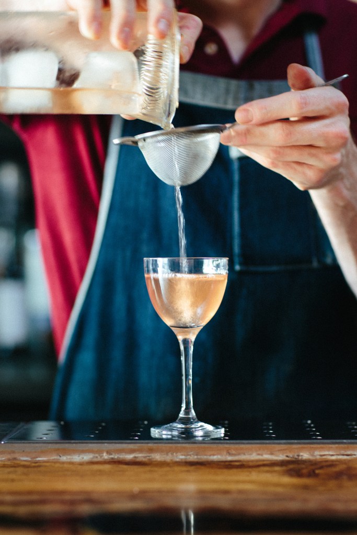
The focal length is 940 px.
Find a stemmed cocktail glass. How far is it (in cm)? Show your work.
Position in the image: (185, 318)
Opposite edges: (185, 258), (187, 438)
Apparent size = √((187 − 185)² + (438 − 258)²) = 180 px
True size ≈ 15.5 cm
Depth = focal length × true size / apparent size = 940 × 15.5 / 180 = 80.9 cm
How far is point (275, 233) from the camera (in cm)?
108.5
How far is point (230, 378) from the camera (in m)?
1.083
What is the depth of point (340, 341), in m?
1.107
